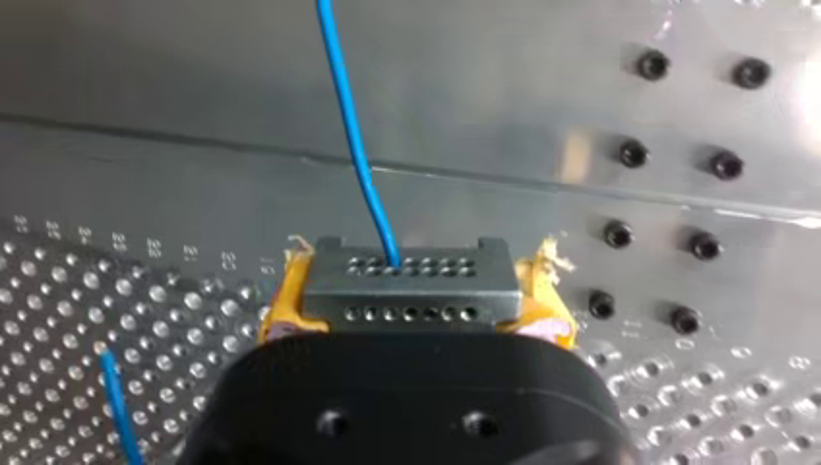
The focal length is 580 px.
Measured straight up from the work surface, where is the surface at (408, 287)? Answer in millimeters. 122
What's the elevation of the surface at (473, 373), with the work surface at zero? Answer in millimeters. 151
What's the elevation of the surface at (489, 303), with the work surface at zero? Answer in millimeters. 120
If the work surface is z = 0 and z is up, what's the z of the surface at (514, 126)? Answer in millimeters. 0
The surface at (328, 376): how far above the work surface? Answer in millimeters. 157
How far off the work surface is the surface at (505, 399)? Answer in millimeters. 155
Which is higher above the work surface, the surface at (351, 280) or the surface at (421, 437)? surface at (421, 437)
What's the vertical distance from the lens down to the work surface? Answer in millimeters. 220
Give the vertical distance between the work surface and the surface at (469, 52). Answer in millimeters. 0
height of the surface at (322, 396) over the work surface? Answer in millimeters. 161
